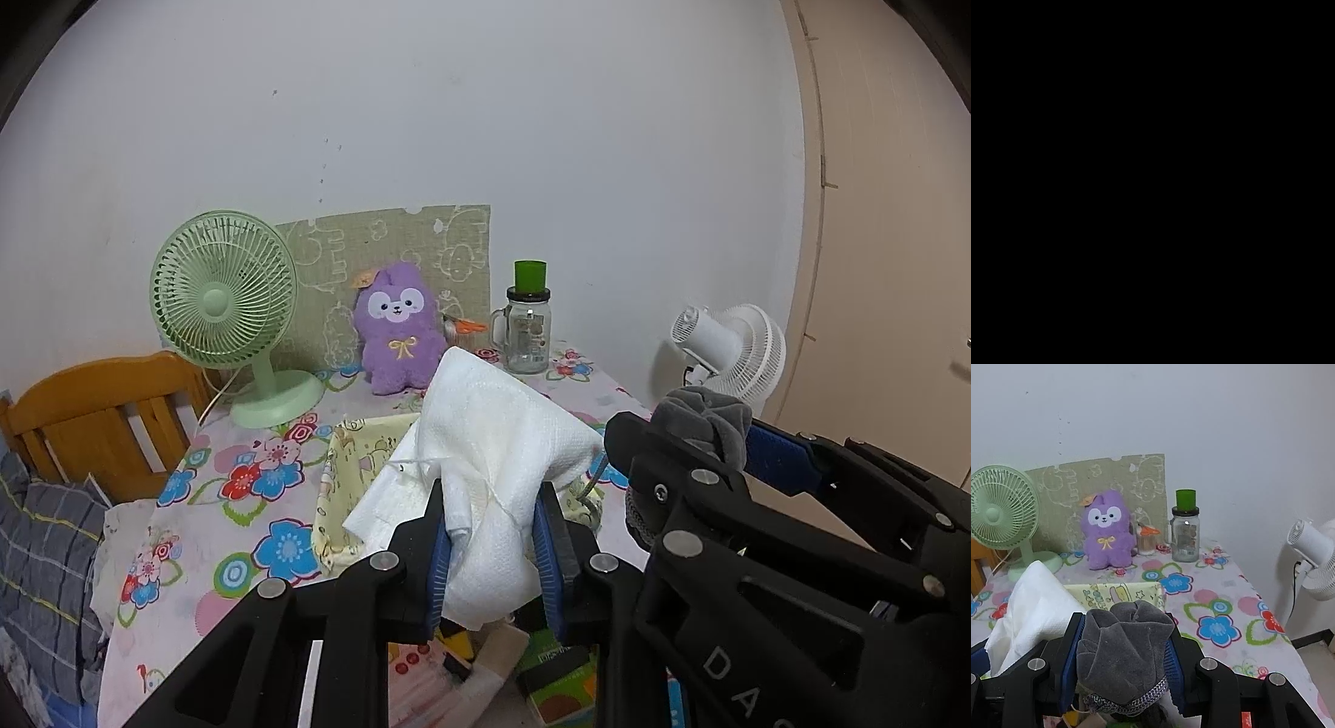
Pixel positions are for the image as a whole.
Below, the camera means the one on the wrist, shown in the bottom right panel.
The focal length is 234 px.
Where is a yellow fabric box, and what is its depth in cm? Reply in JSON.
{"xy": [1119, 594], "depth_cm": 36.4}
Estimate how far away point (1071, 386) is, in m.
0.526
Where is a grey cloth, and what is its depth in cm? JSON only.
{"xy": [1123, 649], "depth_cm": 8.9}
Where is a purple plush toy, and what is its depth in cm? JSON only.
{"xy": [1107, 530], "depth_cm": 60.2}
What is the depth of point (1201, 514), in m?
0.692
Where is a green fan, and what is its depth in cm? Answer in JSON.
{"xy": [1000, 512], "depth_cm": 46.9}
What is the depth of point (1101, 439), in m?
0.605
